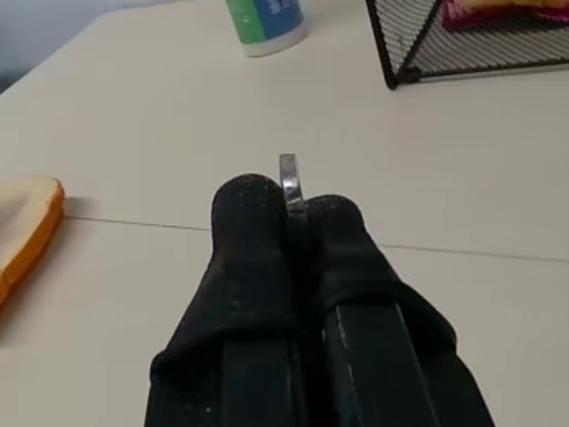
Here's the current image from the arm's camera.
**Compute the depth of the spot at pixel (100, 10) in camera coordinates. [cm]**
Around 79.8 centimetres.

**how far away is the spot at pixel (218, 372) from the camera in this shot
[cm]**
Somewhere near 6.5 centimetres.

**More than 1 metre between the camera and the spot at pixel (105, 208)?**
No

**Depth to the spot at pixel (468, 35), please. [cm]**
44.4 centimetres, roughly.

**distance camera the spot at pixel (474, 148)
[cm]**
It's roughly 34.8 centimetres from the lens.

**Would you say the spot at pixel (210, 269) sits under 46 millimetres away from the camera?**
No

